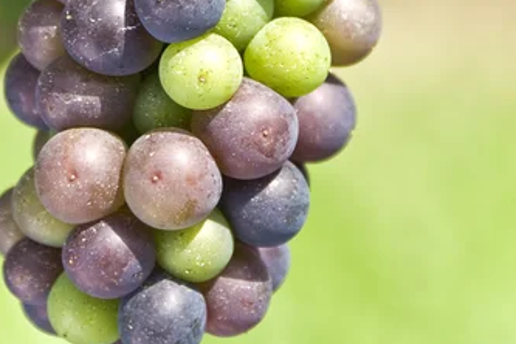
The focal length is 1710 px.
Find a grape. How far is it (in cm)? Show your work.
Pixel: (248, 132)
Edge pixels: (208, 149), (293, 112)
Apparent span = √((293 - 208)² + (149 - 112)²) = 93 px
Actual span ≈ 1.3 cm
Distance = focal length · actual span / apparent span = 1710 · 1.3 / 93 = 23.9 cm
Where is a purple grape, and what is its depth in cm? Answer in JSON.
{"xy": [107, 31], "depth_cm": 23.3}
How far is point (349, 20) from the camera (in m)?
0.252
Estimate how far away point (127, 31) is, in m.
0.234
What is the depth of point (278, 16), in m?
0.247
